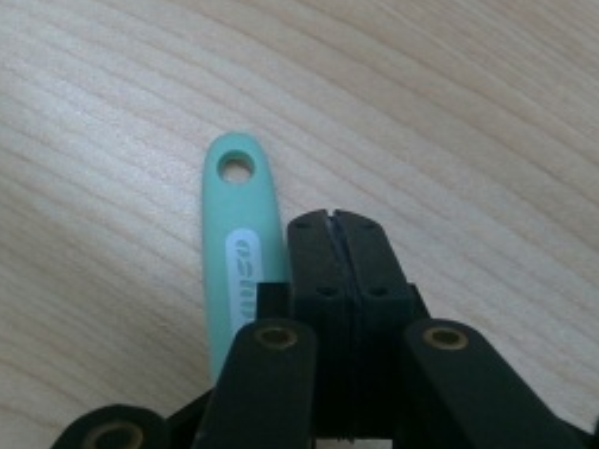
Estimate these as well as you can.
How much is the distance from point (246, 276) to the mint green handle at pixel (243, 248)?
approximately 0.5 cm
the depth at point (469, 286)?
approximately 12.0 cm
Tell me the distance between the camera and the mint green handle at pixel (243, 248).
approximately 9.2 cm
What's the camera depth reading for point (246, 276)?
approximately 9.0 cm
